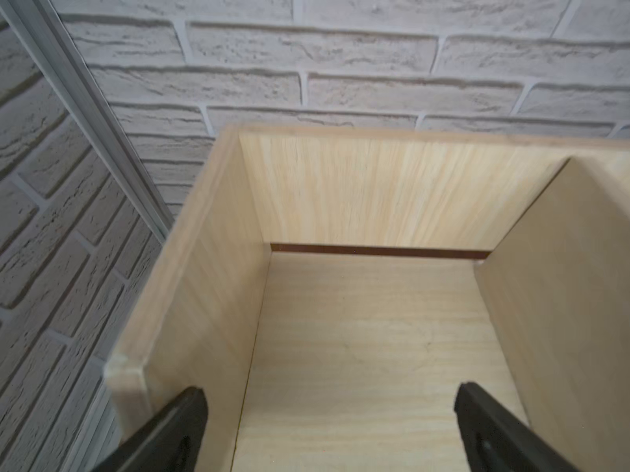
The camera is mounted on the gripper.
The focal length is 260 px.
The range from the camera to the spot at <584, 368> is 0.128 m.
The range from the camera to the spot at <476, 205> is 0.176 m.
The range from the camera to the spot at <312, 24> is 0.319 m.
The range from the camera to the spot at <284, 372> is 0.183 m.
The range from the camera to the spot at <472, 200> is 0.173 m.
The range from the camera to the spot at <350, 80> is 0.359 m.
